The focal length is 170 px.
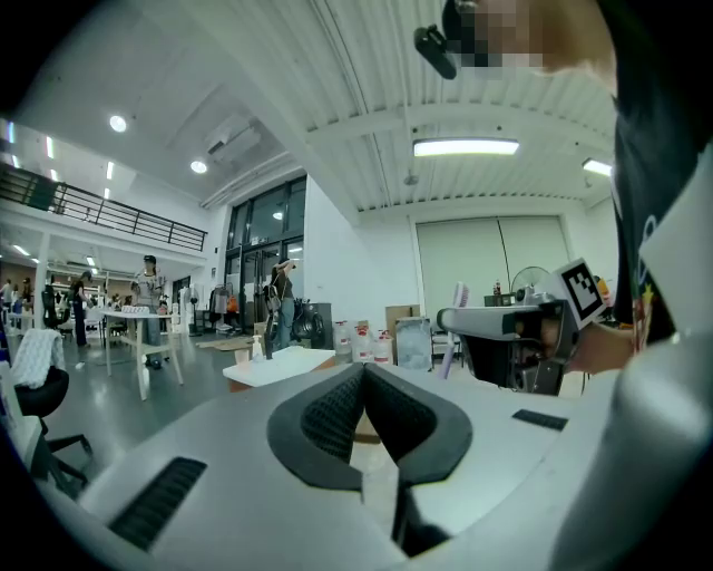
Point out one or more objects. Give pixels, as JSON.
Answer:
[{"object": "toothbrush", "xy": [448, 363]}]

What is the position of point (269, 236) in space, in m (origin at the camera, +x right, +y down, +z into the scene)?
(-2.514, -1.301, 4.272)

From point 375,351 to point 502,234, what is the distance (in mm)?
3322

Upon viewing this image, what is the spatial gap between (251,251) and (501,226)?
6.394 metres

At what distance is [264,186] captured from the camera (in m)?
4.464

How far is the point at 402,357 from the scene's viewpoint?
239.2 cm

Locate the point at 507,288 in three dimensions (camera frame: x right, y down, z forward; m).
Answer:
(2.855, 0.090, 2.635)

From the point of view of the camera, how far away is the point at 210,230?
4.954 metres

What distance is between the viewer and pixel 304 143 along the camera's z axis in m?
1.361

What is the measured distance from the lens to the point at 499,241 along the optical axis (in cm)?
272.8

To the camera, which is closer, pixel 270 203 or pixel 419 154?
pixel 419 154

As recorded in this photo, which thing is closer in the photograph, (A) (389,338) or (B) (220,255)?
(A) (389,338)

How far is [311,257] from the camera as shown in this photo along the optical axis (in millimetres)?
3563

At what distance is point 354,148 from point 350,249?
1.889m

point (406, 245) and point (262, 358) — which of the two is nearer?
point (262, 358)

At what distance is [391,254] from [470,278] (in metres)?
1.576

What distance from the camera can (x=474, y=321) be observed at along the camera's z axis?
0.158 metres

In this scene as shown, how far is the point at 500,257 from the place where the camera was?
2.710 metres
